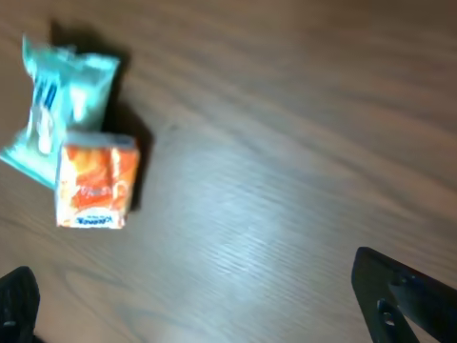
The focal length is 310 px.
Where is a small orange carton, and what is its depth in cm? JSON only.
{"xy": [96, 179], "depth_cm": 21.6}
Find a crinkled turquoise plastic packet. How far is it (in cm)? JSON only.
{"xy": [59, 105], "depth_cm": 20.9}
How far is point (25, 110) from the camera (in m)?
0.28
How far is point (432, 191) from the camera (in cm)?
16.3
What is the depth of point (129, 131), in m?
0.23
